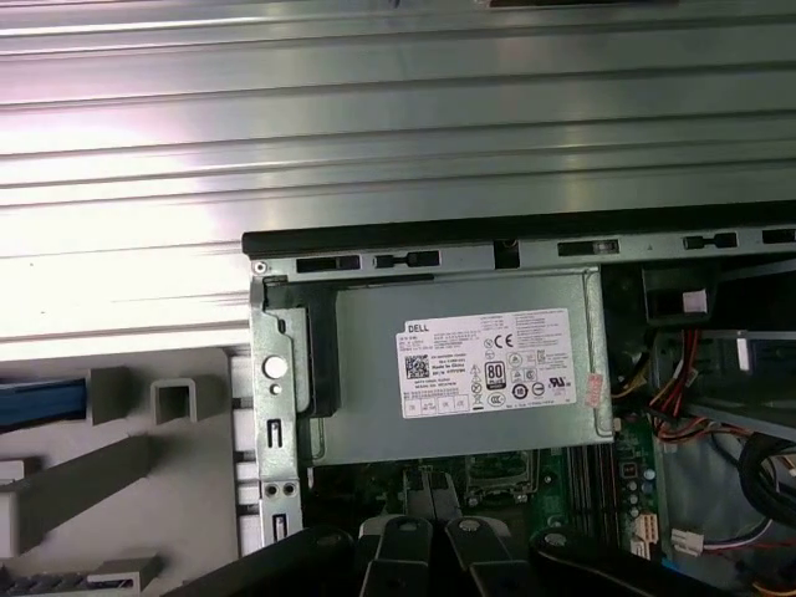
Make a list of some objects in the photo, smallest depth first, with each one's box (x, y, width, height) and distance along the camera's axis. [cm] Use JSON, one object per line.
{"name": "blue plastic part", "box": [0, 379, 87, 51], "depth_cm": 27.7}
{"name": "black cable", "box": [738, 433, 58, 96], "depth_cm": 32.2}
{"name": "white cable connector", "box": [634, 512, 25, 32], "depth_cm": 34.4}
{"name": "white cable connector", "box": [629, 537, 23, 23], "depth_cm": 34.6}
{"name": "green circuit board", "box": [313, 418, 345, 132], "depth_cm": 34.9}
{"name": "white cable connector", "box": [670, 529, 34, 28], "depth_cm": 35.3}

